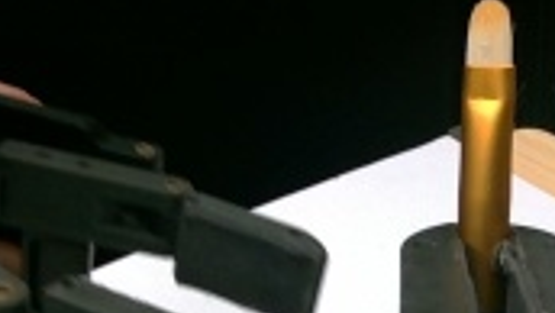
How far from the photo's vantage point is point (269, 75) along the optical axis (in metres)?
1.354

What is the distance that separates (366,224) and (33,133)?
1.157 feet

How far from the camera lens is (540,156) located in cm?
62.0

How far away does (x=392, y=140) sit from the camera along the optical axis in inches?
62.31

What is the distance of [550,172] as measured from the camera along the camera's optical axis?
0.591m

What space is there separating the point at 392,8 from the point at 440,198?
98.6cm

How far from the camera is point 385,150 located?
158.0 cm

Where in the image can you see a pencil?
(485,124)

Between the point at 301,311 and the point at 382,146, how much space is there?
4.655 feet

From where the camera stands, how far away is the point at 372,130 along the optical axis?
1.539 meters

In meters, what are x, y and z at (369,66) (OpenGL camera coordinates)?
(0.195, 0.186, -1.476)

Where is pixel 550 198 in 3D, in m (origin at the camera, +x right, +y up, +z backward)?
(0.212, -0.031, -0.520)

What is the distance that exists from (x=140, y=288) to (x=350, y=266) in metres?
0.145

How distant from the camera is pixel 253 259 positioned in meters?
0.178

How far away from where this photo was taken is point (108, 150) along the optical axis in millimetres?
205

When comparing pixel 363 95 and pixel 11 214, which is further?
pixel 363 95

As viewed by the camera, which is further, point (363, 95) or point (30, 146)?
point (363, 95)
